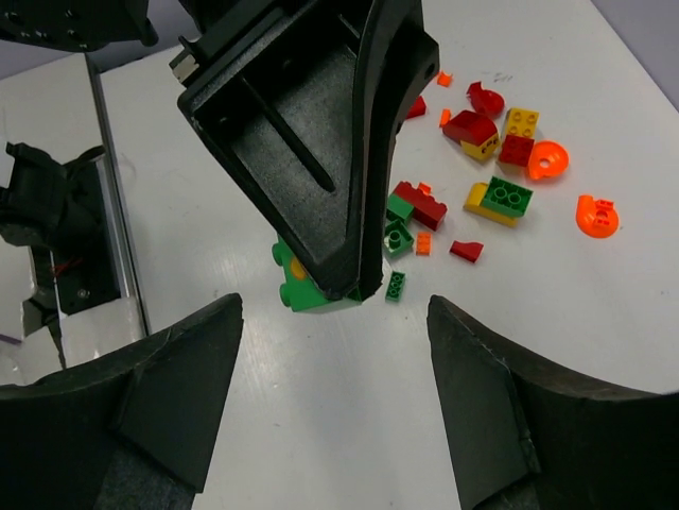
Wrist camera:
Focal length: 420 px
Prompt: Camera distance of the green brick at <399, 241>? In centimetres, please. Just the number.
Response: 47.5

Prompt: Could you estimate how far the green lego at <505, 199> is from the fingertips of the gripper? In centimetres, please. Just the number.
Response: 36.9

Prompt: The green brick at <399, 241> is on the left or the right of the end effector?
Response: right

